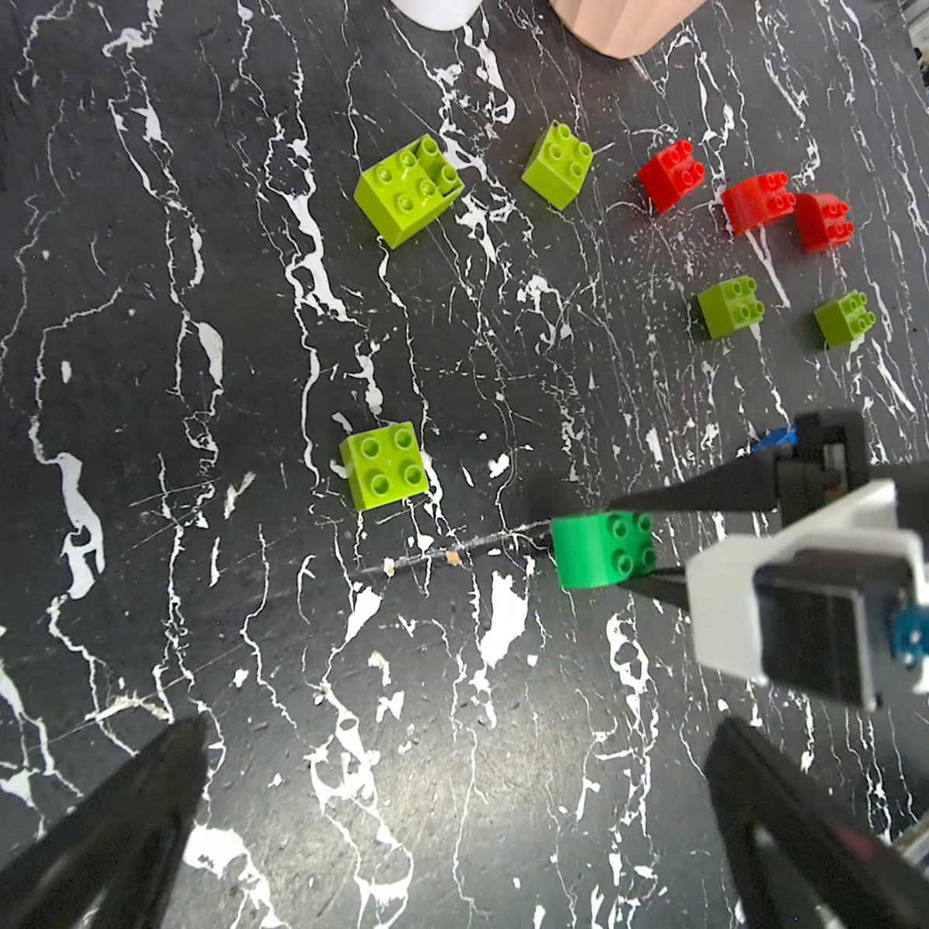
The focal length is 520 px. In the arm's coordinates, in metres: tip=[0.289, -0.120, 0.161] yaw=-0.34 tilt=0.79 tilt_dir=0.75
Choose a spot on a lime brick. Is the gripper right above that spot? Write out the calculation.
Lime brick: pixel (384, 466)
Going straight down, the gripper lands at: (317, 647)
Gap right in the picture: about 0.021 m
Gap up in the picture: about 0.073 m
Picture right, in the arm's axes = (cos(yaw), sin(yaw)) = (cos(-0.34), sin(-0.34)) = (0.943, -0.333)
Picture up, in the arm's axes = (-sin(yaw), cos(yaw)) = (0.333, 0.943)
Move = gap right * picture right + gap up * picture up = 0.021 * (0.943, -0.333) + 0.073 * (0.333, 0.943) = (0.044, 0.062) m
New position = tip + move = (0.289, -0.120) + (0.044, 0.062) = (0.333, -0.058) m
Distance to move = sqrt(0.044^2 + 0.062^2) = 0.076 m
Lined up (within 0.02 m)? 0.076 >= 0.02, so no
